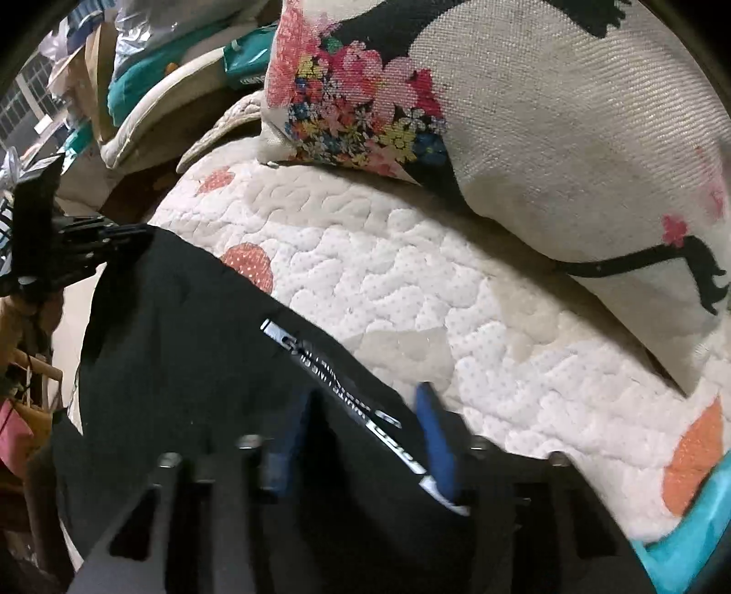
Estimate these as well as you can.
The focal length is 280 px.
Which is at a greater distance from the camera, the point at 237,480 or the point at 249,314?

The point at 249,314

camera distance: the point at 446,280 less than the point at 454,143?

No

Give me the depth of the point at 581,182.

71 mm

i need the depth for the point at 520,111

69 mm

Tell me the distance from the viewpoint to the point at 217,123.

255 mm

